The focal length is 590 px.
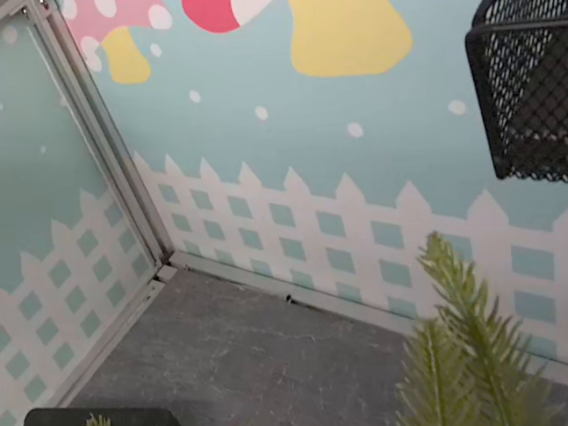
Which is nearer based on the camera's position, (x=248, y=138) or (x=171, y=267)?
(x=248, y=138)

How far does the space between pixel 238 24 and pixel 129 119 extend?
0.792 ft

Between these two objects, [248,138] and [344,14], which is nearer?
[344,14]

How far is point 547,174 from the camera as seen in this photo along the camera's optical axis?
31.2cm

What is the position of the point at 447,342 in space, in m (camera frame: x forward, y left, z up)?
(0.200, -0.044, -0.036)

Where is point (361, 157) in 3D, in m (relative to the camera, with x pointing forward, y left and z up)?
(0.612, -0.061, 0.048)

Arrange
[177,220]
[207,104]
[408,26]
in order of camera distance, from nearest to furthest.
[408,26] → [207,104] → [177,220]

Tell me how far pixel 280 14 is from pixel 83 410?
420mm

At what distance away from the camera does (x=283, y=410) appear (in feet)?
2.100

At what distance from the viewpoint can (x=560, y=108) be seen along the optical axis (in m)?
0.285

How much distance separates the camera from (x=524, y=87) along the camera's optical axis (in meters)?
0.285

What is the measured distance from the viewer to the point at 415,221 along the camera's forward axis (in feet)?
2.073

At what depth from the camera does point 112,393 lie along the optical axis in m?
0.704

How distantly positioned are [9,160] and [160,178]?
215mm

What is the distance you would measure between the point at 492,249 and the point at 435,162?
0.090 m

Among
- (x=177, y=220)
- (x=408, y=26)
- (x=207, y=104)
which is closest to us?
(x=408, y=26)

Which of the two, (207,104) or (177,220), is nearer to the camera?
(207,104)

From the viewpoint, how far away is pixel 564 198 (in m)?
0.543

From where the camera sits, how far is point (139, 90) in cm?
71.1

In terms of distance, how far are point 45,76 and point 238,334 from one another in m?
0.384

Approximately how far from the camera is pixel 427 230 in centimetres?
63.0

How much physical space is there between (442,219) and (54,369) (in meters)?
0.516

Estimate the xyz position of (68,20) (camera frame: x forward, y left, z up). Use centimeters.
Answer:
(69.0, 26.1, 22.3)
